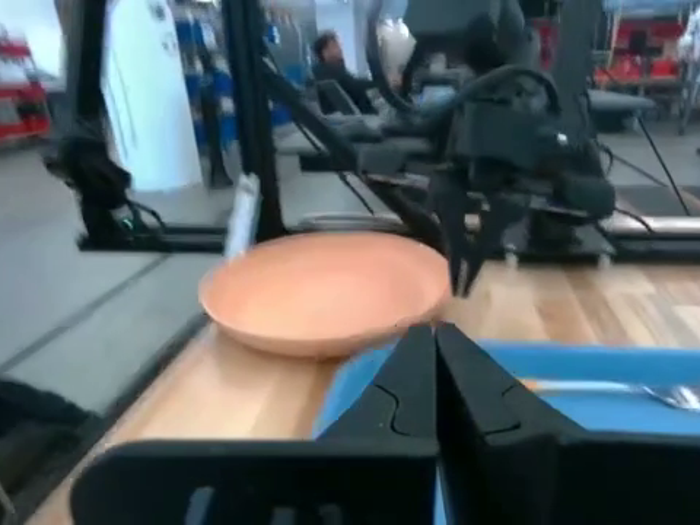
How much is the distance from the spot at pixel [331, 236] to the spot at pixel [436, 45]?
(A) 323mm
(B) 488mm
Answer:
A
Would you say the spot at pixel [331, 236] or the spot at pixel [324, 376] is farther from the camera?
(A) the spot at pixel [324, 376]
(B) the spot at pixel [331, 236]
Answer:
B
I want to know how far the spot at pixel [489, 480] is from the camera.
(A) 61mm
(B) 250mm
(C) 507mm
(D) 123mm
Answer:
A
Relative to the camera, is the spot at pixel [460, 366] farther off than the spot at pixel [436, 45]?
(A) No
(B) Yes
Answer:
A
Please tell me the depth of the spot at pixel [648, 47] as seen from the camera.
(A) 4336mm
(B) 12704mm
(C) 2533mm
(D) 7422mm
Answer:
A
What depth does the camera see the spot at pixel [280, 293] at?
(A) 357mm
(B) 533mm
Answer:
B
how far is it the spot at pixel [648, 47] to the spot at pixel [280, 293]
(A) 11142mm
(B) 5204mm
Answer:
B
